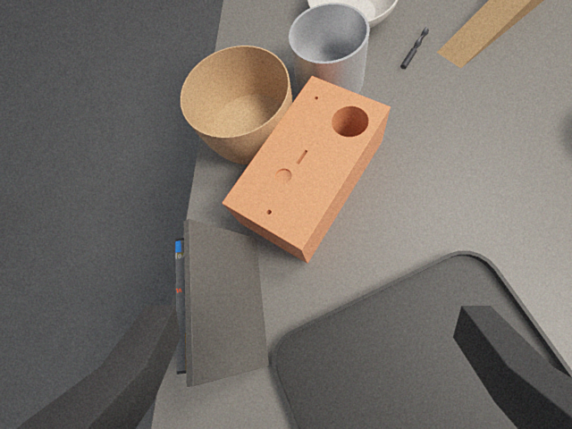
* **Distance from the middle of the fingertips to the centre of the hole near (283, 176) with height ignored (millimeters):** 165 millimetres
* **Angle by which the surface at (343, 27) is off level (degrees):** 90 degrees
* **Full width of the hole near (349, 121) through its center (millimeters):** 43 millimetres
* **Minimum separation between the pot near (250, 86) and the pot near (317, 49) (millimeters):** 22 millimetres
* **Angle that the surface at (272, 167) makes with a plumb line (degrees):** 89 degrees
